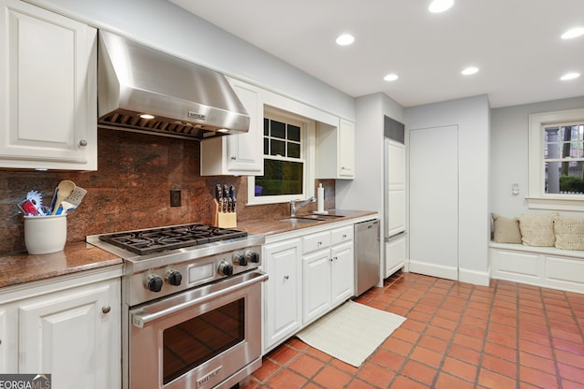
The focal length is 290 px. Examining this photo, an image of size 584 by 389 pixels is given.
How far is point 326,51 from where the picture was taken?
260cm

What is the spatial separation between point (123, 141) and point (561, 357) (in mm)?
3471

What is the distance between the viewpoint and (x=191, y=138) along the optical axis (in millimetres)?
2272

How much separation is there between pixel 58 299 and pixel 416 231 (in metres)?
4.09

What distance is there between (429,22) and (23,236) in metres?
2.89

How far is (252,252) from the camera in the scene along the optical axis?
189 centimetres

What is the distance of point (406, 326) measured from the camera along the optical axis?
263 cm

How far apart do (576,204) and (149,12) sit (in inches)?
206

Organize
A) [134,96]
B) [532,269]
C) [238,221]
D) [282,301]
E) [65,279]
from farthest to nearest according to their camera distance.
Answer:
[532,269] → [238,221] → [282,301] → [134,96] → [65,279]

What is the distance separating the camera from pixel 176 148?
86.5 inches

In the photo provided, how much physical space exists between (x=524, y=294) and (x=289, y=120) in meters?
3.41

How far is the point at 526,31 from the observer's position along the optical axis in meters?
2.23

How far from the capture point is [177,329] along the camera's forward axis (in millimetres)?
1502

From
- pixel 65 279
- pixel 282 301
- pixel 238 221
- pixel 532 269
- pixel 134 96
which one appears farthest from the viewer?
pixel 532 269

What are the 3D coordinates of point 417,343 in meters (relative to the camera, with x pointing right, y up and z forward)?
(1.01, -1.20, 2.36)

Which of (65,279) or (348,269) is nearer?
(65,279)

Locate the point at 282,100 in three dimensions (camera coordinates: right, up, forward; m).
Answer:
(-0.09, 0.87, 2.71)

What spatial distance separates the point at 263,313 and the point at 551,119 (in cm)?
459

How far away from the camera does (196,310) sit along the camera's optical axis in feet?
5.12

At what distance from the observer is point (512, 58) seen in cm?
272

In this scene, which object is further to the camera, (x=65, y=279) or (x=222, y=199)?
(x=222, y=199)

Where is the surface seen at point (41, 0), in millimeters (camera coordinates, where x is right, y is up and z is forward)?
(-1182, 917, 1379)
